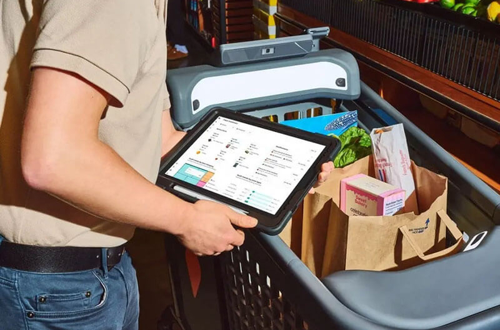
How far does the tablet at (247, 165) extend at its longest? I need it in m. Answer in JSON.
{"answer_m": 0.34}
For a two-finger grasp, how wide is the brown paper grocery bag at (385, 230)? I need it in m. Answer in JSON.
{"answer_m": 0.28}
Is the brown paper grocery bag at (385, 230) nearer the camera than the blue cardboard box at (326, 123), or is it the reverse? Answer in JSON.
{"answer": "brown paper grocery bag"}
